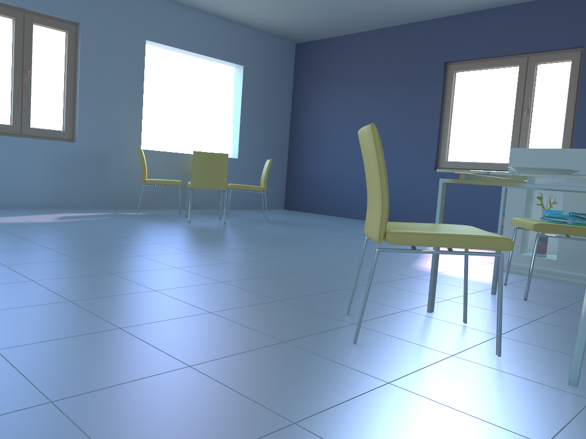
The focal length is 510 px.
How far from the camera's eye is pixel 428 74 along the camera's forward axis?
6.08m

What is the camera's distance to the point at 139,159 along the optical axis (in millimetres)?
6010

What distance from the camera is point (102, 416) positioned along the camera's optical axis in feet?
3.42

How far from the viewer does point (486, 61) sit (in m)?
5.63

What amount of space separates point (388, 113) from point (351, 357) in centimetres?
539

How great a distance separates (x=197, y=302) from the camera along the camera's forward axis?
199 cm

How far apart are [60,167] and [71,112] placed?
1.98 feet

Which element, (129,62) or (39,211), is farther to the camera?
(129,62)

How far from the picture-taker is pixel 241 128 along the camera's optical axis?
23.1 feet

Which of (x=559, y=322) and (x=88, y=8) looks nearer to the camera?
(x=559, y=322)

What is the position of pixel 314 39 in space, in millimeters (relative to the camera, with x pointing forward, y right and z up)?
(7281, 308, 2590)

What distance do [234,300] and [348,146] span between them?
16.9 ft

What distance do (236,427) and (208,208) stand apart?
5880 mm

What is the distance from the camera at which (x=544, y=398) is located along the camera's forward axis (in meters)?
1.30

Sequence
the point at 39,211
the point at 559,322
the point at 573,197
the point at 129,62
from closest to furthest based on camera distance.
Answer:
the point at 559,322 → the point at 573,197 → the point at 39,211 → the point at 129,62

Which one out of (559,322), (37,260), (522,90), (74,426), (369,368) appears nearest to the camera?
(74,426)

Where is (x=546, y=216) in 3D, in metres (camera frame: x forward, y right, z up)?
(2.62, 1.31, 0.01)

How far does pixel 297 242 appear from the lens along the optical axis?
4051mm

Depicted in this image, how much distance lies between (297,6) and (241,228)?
2900 mm

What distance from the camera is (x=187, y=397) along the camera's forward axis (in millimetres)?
1159

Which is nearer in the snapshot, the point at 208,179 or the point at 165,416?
the point at 165,416

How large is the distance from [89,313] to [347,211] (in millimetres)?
5431

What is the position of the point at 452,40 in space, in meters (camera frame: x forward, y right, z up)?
(5.87, 1.84, 2.07)
